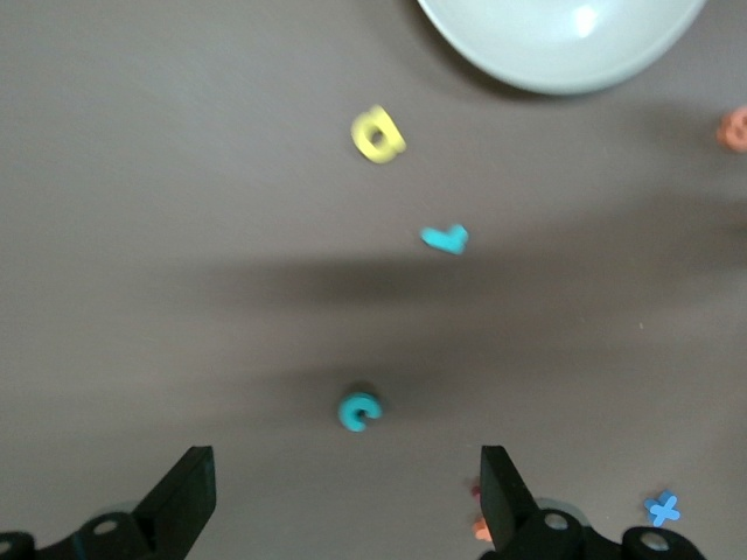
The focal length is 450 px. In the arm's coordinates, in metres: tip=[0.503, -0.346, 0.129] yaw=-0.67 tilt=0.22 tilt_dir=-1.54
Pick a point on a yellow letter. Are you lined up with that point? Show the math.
Yellow letter: at (375, 121)
Spot straight below the gripper: (330, 328)
Error right in the image ≈ 0.032 m
Error up in the image ≈ 0.127 m
Image right, in the arm's axes = (cos(yaw), sin(yaw)) = (cos(-0.67), sin(-0.67)) = (0.784, -0.621)
Image up, in the arm's axes = (-sin(yaw), cos(yaw)) = (0.621, 0.784)
Move = error right × image right + error up × image up = 0.032 × (0.784, -0.621) + 0.127 × (0.621, 0.784) = (0.104, 0.080) m
Target = tip + move = (0.503, -0.346) + (0.104, 0.080) = (0.607, -0.266) m
Distance to move = √(0.104² + 0.080²) = 0.131 m
Lined up (within 0.02 m)? 0.131 ≥ 0.02, so no
